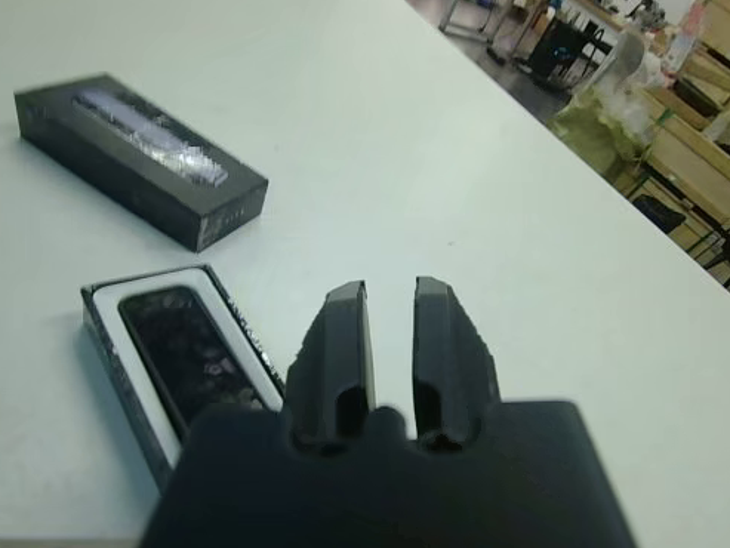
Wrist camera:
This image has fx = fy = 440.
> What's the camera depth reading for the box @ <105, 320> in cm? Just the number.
17
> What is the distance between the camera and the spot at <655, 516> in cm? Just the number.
22
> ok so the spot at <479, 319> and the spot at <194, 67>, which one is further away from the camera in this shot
spot at <194, 67>
